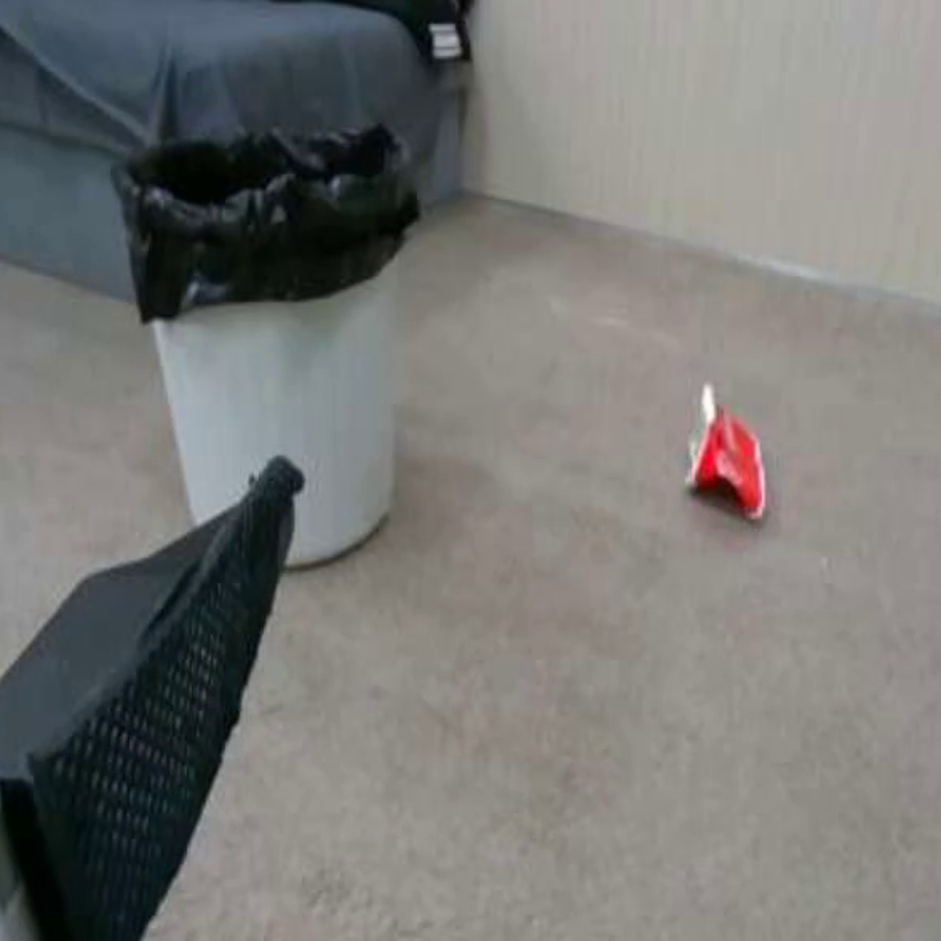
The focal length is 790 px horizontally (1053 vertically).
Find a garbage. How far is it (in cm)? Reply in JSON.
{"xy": [727, 452], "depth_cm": 84.6}
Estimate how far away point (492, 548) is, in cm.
77.0
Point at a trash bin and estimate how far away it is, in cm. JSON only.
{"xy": [264, 237], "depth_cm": 57.9}
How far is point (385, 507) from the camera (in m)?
0.773
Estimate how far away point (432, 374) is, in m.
1.040
